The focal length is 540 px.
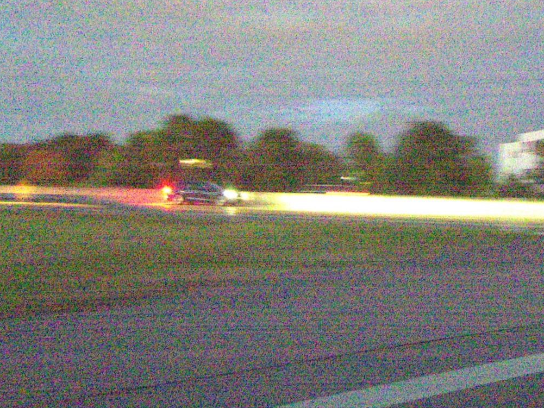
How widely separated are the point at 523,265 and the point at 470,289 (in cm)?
284

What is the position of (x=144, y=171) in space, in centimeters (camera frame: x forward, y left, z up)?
(8056, 1799, 456)

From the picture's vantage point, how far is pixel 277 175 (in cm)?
6222

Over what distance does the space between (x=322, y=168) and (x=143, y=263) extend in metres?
52.3

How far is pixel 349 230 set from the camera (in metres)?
14.3

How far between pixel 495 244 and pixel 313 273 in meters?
6.88

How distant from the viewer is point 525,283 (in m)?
7.30

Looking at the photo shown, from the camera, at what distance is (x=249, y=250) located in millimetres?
9930

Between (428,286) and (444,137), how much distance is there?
51.3 meters

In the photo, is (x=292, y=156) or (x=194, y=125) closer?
(x=292, y=156)

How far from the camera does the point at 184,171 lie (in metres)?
73.2

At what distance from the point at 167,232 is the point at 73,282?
19.8 feet

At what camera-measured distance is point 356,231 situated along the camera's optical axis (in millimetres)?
14109

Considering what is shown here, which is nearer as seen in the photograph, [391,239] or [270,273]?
[270,273]

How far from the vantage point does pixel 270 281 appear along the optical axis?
728 centimetres

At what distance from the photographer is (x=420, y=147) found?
181 ft

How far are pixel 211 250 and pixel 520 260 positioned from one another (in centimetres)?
571

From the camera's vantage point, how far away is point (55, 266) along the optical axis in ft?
27.4

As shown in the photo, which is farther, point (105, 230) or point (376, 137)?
point (376, 137)

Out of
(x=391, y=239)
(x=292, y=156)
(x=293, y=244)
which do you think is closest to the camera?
(x=293, y=244)

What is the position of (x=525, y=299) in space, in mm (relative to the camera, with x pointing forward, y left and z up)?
(6209, -3096, -1129)

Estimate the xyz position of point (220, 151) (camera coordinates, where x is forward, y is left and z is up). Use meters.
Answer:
(69.66, 6.32, 6.42)

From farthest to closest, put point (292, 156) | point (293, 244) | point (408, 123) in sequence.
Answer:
1. point (408, 123)
2. point (292, 156)
3. point (293, 244)
